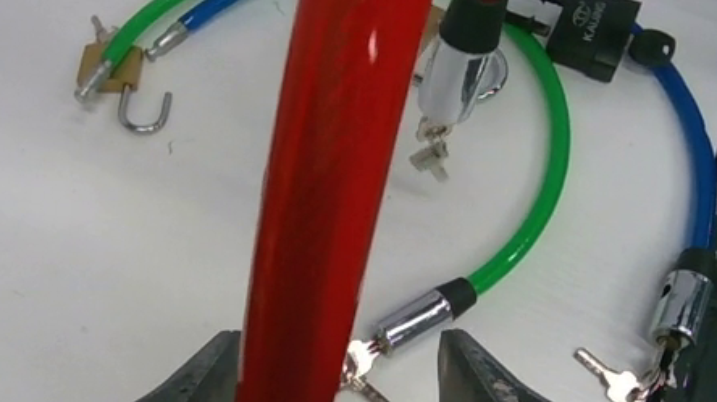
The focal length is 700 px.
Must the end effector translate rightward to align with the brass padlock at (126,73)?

no

